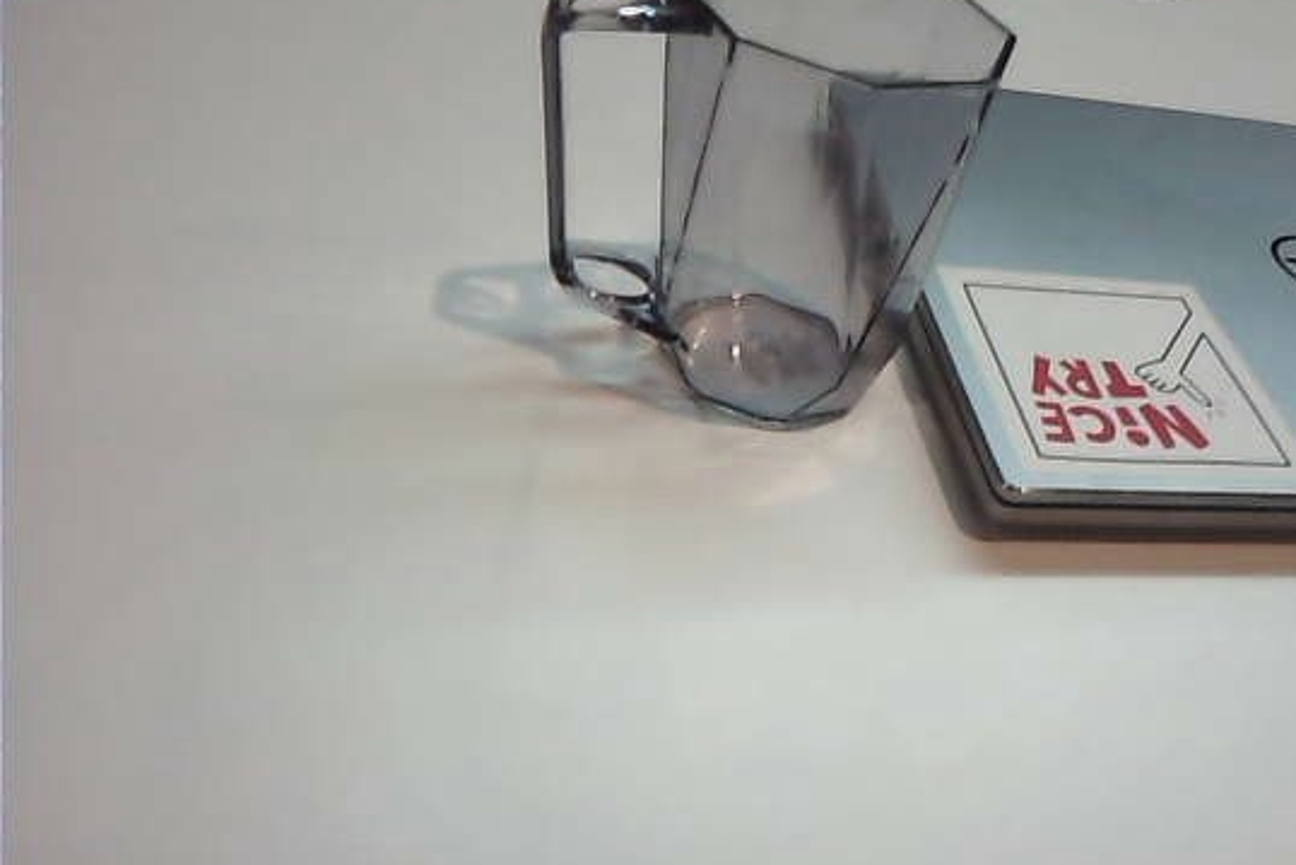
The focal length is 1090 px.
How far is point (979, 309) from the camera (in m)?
0.33
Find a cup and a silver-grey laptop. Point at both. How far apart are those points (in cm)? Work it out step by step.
Cup: at (832, 73), depth ≈ 22.4 cm
Silver-grey laptop: at (1196, 324), depth ≈ 34.5 cm
Offset across the image ≈ 12.3 cm
Depth offset = 34.5 - 22.4 = 12.1 cm
Distance = sqrt(offset across the image^2 + depth offset^2) = sqrt(12.3^2 + 12.1^2) = 17.3 cm
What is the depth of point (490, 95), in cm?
39.5
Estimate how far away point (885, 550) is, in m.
0.28
